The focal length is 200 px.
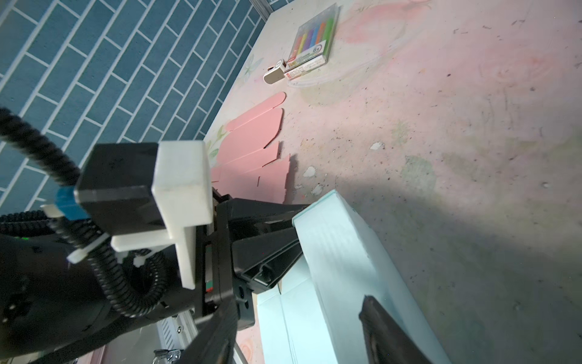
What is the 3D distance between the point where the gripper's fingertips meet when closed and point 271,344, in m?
0.126

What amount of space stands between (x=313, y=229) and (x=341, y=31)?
41.8 cm

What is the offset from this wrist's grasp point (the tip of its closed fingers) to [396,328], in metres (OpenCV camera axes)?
(0.037, -0.004, -0.021)

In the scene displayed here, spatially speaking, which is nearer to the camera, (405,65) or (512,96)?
(512,96)

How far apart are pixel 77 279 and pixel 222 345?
0.109m

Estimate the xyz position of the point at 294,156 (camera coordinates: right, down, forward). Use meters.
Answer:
(-0.003, -0.054, 0.352)

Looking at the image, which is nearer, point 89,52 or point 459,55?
point 459,55

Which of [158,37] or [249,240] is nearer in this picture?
[249,240]

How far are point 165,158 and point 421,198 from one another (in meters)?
0.220

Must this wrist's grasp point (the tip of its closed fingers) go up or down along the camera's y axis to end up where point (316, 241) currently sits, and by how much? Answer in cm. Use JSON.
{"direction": "up", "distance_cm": 1.8}

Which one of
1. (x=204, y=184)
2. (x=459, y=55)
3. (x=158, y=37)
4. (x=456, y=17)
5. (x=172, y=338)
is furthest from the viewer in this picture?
(x=158, y=37)

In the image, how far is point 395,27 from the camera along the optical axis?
31.9cm

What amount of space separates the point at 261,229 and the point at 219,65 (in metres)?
0.718

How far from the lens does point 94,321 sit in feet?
0.419

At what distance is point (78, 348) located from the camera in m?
0.139

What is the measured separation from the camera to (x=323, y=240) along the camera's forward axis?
13.7cm

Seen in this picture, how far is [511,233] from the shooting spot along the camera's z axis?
160 mm

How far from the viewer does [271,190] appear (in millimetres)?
354

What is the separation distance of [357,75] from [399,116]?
118 mm

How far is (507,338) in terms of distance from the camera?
0.467ft

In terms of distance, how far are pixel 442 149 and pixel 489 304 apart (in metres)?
0.134

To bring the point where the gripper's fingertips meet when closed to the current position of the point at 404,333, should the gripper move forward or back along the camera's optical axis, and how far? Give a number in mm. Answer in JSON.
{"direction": "back", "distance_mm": 23}

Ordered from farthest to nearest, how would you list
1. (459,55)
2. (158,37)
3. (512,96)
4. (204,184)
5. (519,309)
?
(158,37) > (459,55) > (512,96) > (519,309) > (204,184)

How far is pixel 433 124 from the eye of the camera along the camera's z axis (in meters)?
0.229

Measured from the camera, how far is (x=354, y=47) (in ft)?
1.190

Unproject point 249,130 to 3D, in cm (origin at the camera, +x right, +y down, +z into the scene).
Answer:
(-10.9, -13.1, 48.1)

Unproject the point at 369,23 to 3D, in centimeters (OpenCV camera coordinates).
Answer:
(13.0, -27.5, 36.1)
